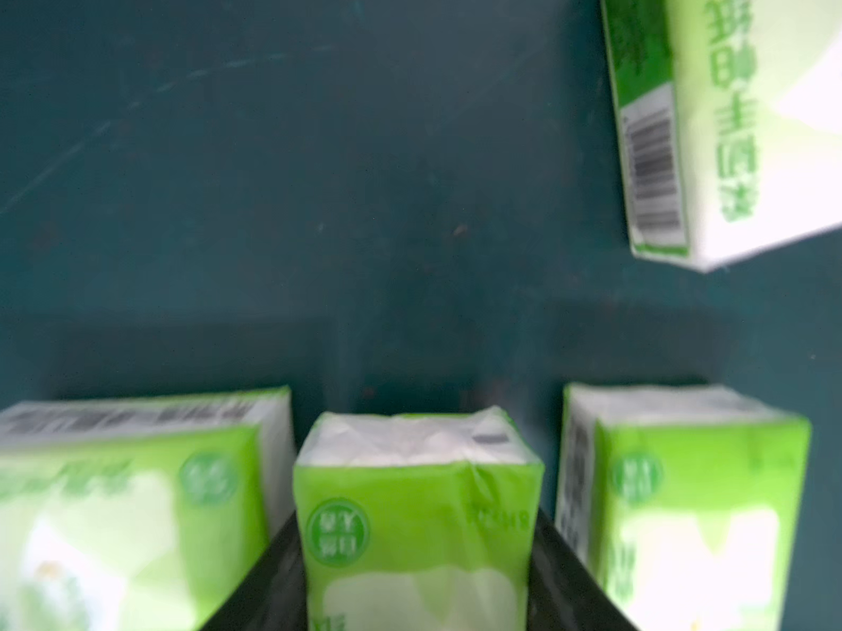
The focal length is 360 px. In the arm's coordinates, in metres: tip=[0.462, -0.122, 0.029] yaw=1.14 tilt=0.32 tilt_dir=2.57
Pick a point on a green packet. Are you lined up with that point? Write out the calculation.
Green packet: pixel (412, 457)
Spot straight below the gripper: (420, 511)
Error right in the picture ~ -0.002 m
Error up in the picture ~ 0.026 m
Picture right, in the arm's axes = (cos(yaw), sin(yaw)) = (cos(1.14), sin(1.14)) = (0.418, 0.909)
Picture up, in the arm's axes = (-sin(yaw), cos(yaw)) = (-0.909, 0.418)
Move = error right * picture right + error up * picture up = -0.002 * (0.418, 0.909) + 0.026 * (-0.909, 0.418) = (-0.024, 0.009) m
Goal = tip + move = (0.462, -0.122) + (-0.024, 0.009) = (0.438, -0.113) m
Length of the move = sqrt((-0.024)**2 + 0.009**2) = 0.026 m
Lined up (within 0.02 m)? 0.026 >= 0.02, so no
